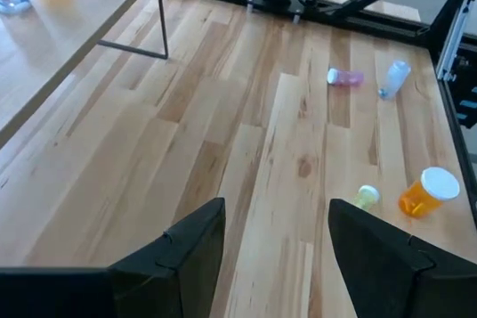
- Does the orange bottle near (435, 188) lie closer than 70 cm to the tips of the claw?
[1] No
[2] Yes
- 2
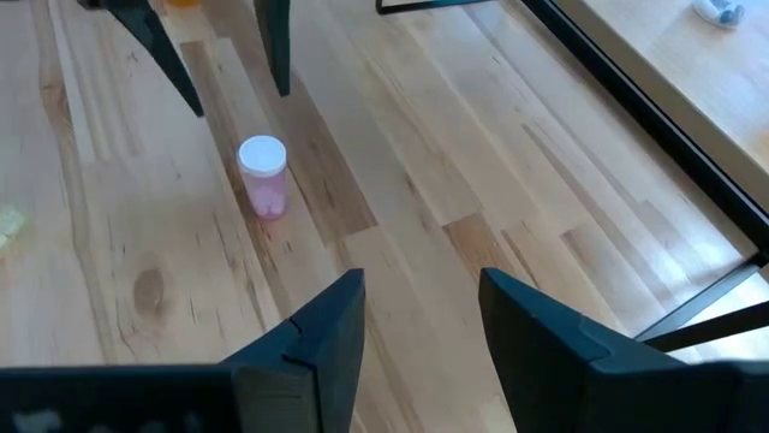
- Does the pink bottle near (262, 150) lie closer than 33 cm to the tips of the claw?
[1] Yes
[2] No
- 1
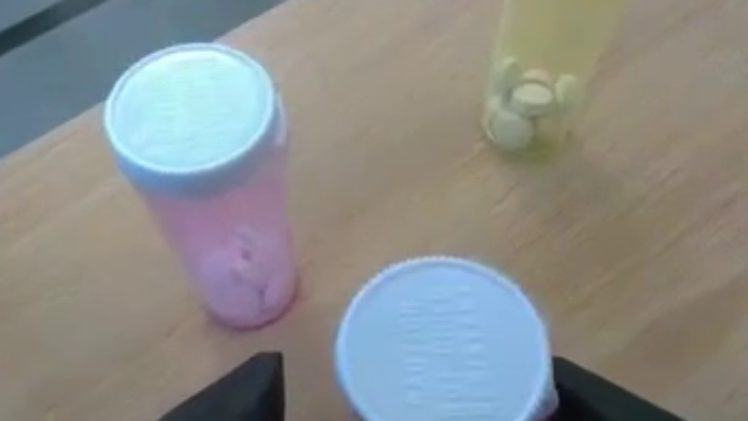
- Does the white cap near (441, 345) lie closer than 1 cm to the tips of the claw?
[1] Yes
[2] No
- 2
